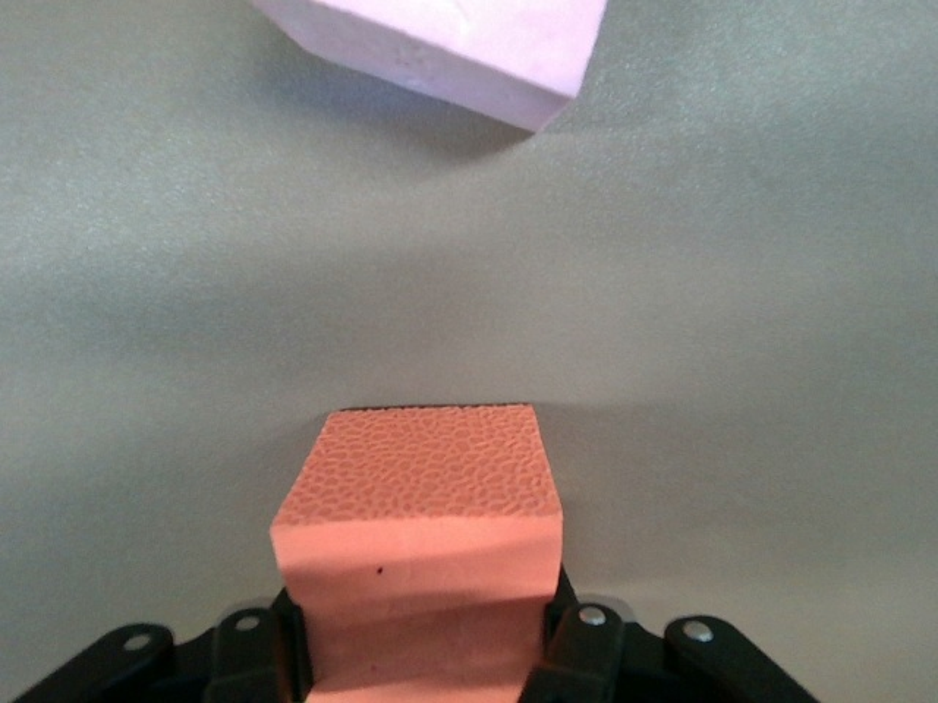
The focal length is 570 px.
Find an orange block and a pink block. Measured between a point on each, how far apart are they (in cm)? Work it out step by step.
Orange block: pixel (418, 526), depth ≈ 11.3 cm
Pink block: pixel (506, 59), depth ≈ 9.3 cm
Offset in the image plane ≈ 8.5 cm
Depth offset = 11.3 - 9.3 = 2.0 cm
Total distance = √(offset in the image plane² + depth offset²) = √(8.5² + 2.0²) = 8.7 cm
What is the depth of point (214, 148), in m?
0.150
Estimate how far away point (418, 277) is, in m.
0.159
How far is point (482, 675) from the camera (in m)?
0.126
